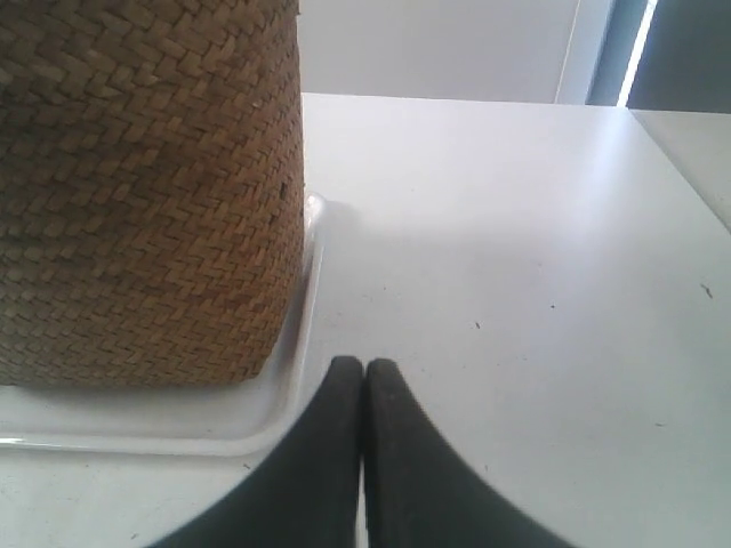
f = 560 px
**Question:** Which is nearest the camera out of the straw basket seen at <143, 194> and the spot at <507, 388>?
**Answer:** the straw basket seen at <143, 194>

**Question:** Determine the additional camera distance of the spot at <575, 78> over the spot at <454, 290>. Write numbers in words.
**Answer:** seven hundred seventy-six millimetres

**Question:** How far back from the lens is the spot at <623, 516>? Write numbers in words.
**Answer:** two hundred sixty-one millimetres

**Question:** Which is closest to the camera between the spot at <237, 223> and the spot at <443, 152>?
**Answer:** the spot at <237, 223>

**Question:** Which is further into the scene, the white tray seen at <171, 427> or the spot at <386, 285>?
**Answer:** the spot at <386, 285>

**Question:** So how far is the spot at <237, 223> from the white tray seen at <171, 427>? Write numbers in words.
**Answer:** one hundred eighteen millimetres

